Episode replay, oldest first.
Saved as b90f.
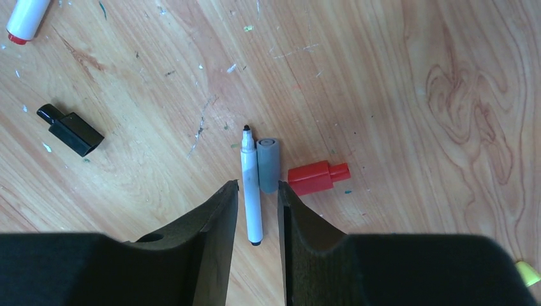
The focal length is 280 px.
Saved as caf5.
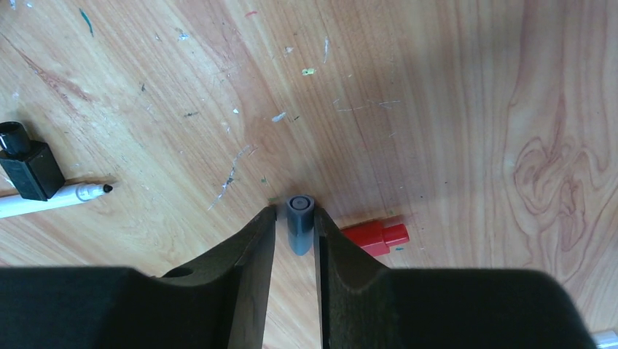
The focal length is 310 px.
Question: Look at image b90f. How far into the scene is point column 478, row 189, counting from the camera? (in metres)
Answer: 0.155m.

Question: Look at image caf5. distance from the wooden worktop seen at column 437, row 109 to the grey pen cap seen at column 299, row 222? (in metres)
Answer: 0.074m.

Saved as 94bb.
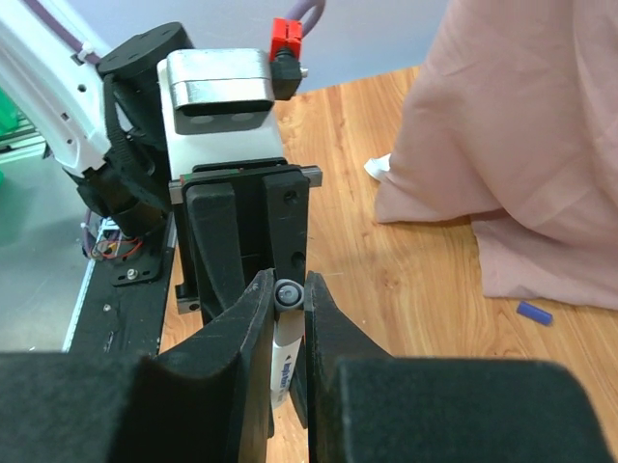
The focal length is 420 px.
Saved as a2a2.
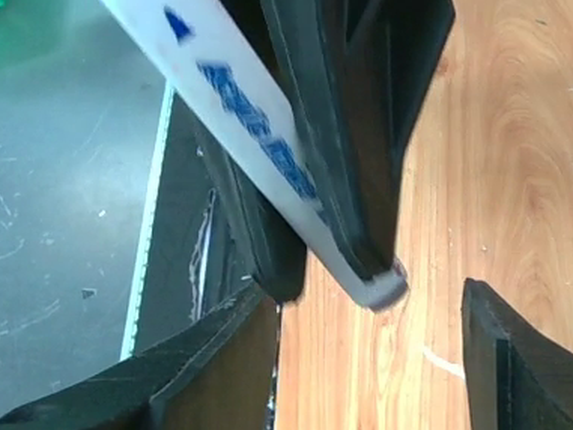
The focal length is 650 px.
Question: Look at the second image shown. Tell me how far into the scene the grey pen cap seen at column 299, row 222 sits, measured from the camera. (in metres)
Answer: 0.142m.

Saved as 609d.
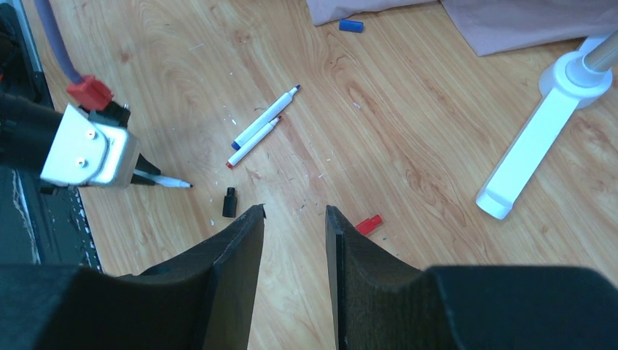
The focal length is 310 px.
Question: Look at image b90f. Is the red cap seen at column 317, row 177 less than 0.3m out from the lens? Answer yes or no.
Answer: Yes.

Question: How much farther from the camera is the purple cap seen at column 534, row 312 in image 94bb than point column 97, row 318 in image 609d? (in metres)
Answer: 0.366m.

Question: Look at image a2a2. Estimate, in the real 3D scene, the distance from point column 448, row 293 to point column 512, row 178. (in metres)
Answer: 0.083m.

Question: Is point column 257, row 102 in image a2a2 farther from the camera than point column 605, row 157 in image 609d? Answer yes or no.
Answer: No.

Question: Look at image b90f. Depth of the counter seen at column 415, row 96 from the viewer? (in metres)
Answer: 0.135m.

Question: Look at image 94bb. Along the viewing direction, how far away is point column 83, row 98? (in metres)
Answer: 0.408m.

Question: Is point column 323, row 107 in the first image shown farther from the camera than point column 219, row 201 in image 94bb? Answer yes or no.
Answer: No.

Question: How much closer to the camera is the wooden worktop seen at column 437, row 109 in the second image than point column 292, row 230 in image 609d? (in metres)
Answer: 0.233m.

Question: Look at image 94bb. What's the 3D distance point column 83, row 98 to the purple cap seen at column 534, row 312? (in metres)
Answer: 0.491m.

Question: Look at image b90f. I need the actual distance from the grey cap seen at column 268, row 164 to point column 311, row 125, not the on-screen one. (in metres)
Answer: 0.032m.

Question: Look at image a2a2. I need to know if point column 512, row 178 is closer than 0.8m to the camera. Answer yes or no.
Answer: Yes.

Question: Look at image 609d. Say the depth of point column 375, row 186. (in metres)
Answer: 0.348m.

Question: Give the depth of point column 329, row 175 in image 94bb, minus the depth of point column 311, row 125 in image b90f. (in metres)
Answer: 0.441m.

